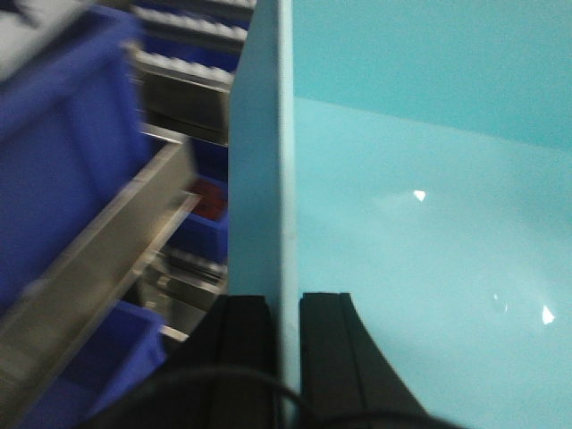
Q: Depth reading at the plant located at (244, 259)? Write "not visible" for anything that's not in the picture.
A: not visible
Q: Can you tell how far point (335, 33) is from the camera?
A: Close to 23.5 cm.
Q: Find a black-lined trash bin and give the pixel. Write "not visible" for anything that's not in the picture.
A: not visible
